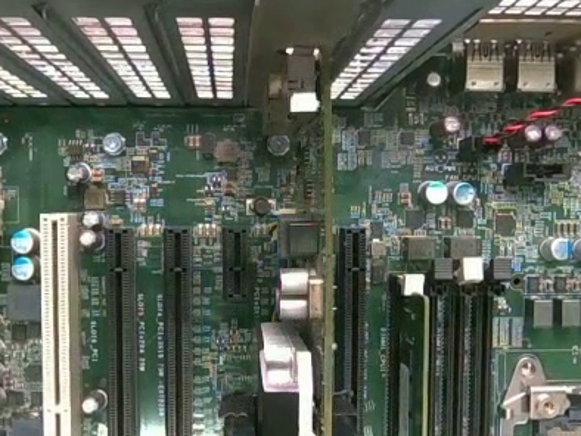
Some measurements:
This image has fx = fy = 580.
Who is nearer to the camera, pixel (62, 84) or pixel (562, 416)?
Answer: Pixel (62, 84).
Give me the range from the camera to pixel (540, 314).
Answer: 21.4 cm.
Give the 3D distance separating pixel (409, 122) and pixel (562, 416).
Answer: 12.3 cm.
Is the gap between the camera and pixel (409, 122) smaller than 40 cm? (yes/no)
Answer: Yes.
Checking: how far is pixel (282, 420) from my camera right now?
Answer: 13.1 cm.
